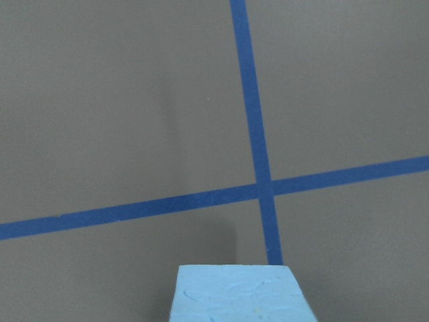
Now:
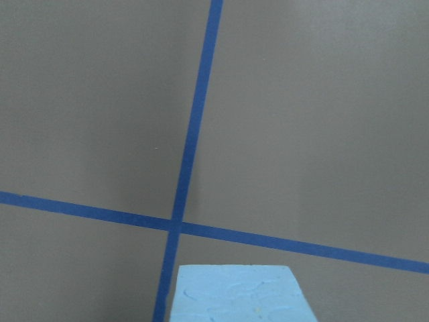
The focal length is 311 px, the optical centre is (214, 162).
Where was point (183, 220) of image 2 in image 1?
[272, 178]
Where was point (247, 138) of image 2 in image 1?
[316, 49]
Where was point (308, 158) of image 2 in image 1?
[397, 50]
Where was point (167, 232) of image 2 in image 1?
[257, 200]
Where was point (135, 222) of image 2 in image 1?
[213, 201]
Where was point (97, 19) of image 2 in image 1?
out of view
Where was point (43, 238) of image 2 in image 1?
[106, 260]
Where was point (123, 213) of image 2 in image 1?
[195, 195]
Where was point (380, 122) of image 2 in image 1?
out of view
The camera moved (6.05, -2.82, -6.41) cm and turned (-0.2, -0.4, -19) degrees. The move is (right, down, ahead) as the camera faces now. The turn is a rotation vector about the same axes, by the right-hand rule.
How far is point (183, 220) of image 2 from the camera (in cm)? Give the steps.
Same point in image 1: (272, 178)
Lens distortion: small
Without the rotation = (272, 178) rotated by (0.2, 0.4, 19) degrees = (266, 195)
Shift in x = 266 - 183 = 83 px
Pixels from centre = 266 - 214 = 52 px
Depth = (focal length * move right - pixels from centre * move ahead) / shift = (311 * 6.05 - 52 * (-6.41)) / 83 = (1881.55 - (-333.32)) / 83 = 2214.87 / 83 = 26.7 cm
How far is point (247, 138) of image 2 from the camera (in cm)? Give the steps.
Same point in image 1: (316, 49)
Lens distortion: small
Without the rotation = (316, 49) rotated by (0.2, 0.4, 19) degrees = (350, 87)
Shift in x = 350 - 247 = 103 px
Pixels from centre = 350 - 214 = 136 px
Depth = (focal length * move right - pixels from centre * move ahead) / shift = (311 * 6.05 - 136 * (-6.41)) / 103 = (1881.55 - (-871.76)) / 103 = 2753.31 / 103 = 26.7 cm
